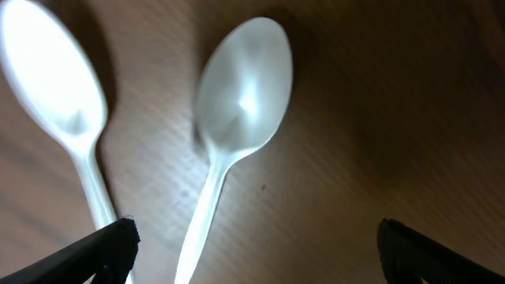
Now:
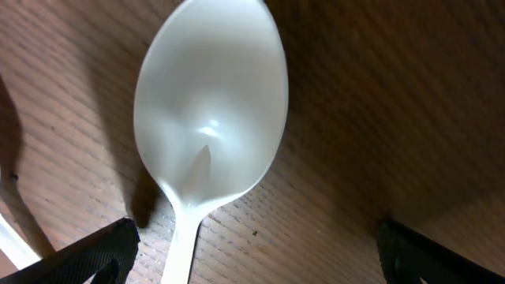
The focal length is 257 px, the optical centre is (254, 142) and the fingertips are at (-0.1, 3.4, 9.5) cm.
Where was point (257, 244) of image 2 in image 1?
[263, 198]
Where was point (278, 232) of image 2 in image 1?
[280, 187]
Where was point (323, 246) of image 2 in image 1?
[311, 202]
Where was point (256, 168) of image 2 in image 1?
[268, 127]
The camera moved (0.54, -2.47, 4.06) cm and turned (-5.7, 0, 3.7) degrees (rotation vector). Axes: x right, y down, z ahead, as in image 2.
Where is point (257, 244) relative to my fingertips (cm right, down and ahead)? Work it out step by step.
In image 1: (263, 198)
Lens distortion: small
Corrected for the turn = (263, 198) rotated by (5.7, 0, -3.7) degrees = (266, 171)
Parallax in y = 171 − 244 = -73 px
Pixels from centre = 171 − 142 = 29 px
Depth = (focal length × move down − pixels from centre × move ahead) ÷ parallax = (257 × (-2.47) − 29 × 4.06) ÷ (-73) = (-634.79 − 117.74) ÷ (-73) = -752.53 ÷ (-73) = 10.3 cm
Right of the camera = (x − centre x) × depth ÷ focal length = (257 − 254) × 10.3 ÷ 257 = 0.1 cm
Down from the camera = (y − centre y) × depth ÷ focal length = (244 − 142) × 10.3 ÷ 257 = 4.1 cm
From the fingertips = (right, down, depth) − fingertips = (0.1, 4.1, 10.3) − (-0.1, 3.4, 9.5) = (0.2, 0.7, 0.8) cm
If I closed now, would that point be between the fingertips? yes
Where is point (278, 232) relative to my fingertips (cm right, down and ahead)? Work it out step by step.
In image 1: (280, 187)
Lens distortion: small
Corrected for the turn = (280, 187) rotated by (5.7, 0, -3.7) degrees = (282, 159)
Parallax in y = 159 − 232 = -73 px
Pixels from centre = 159 − 142 = 17 px
Depth = (focal length × move down − pixels from centre × move ahead) ÷ parallax = (257 × (-2.47) − 17 × 4.06) ÷ (-73) = (-634.79 − 69.02) ÷ (-73) = -703.81 ÷ (-73) = 9.6 cm
Right of the camera = (x − centre x) × depth ÷ focal length = (278 − 254) × 9.6 ÷ 257 = 0.9 cm
Down from the camera = (y − centre y) × depth ÷ focal length = (232 − 142) × 9.6 ÷ 257 = 3.4 cm
From the fingertips = (right, down, depth) − fingertips = (0.9, 3.4, 9.6) − (-0.1, 3.4, 9.5) = (1.0, 0.0, 0.1) cm
If I closed now, would that point be between the fingertips? yes
